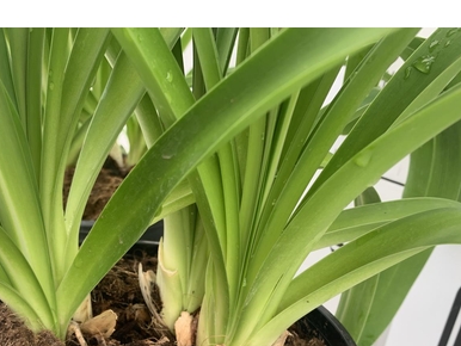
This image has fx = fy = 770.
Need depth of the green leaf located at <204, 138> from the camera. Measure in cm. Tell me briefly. Looks like 30.1 cm.
